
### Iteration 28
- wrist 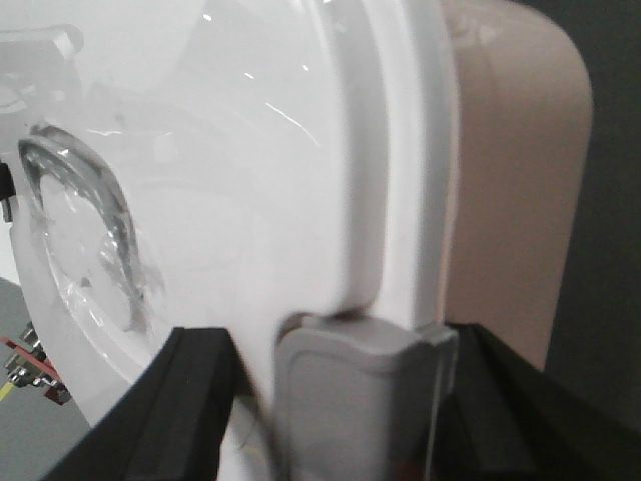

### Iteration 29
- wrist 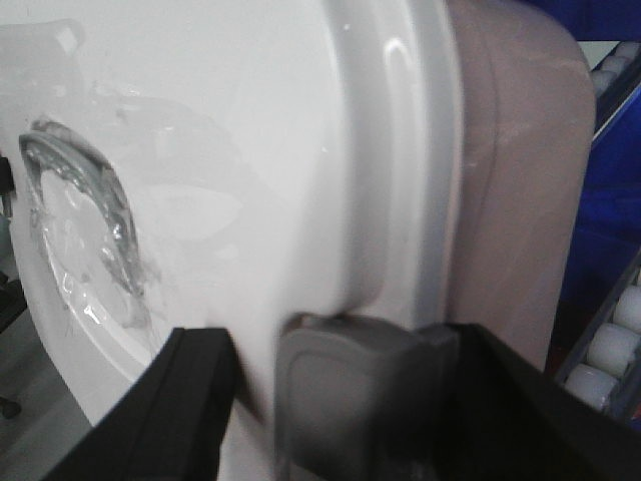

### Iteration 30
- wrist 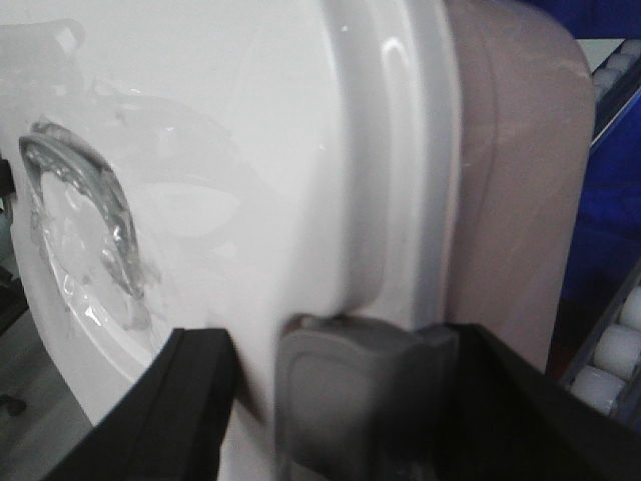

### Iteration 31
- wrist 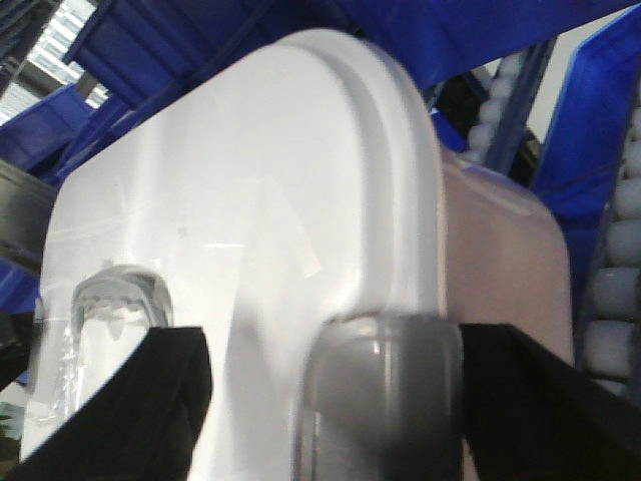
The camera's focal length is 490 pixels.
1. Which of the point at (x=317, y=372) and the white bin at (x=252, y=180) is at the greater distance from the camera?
the white bin at (x=252, y=180)
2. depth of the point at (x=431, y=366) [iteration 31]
101 mm
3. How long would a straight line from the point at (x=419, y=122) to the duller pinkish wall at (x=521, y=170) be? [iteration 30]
38 mm
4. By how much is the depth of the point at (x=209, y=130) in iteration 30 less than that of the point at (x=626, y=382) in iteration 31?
160 mm
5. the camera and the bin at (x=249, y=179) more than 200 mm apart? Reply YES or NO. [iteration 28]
NO
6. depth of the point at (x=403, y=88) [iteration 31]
130 mm
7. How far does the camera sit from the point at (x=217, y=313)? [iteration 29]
117 mm
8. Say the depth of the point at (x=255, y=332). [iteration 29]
105 mm
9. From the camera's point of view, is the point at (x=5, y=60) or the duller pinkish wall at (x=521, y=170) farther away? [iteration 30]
the point at (x=5, y=60)
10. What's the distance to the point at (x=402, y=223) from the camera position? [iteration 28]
83 mm
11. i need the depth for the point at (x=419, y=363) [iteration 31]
101 mm
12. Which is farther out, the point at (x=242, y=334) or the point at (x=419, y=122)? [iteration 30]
the point at (x=242, y=334)
